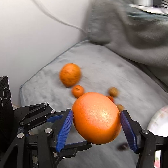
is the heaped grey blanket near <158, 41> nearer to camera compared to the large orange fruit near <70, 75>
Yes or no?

yes

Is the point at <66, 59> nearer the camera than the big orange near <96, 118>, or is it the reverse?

the big orange near <96, 118>

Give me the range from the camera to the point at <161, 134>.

approx. 17.2 centimetres

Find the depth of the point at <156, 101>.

approx. 22.4 centimetres

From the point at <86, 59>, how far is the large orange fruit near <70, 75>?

approx. 12.1 centimetres

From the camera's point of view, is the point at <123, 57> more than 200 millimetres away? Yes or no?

yes

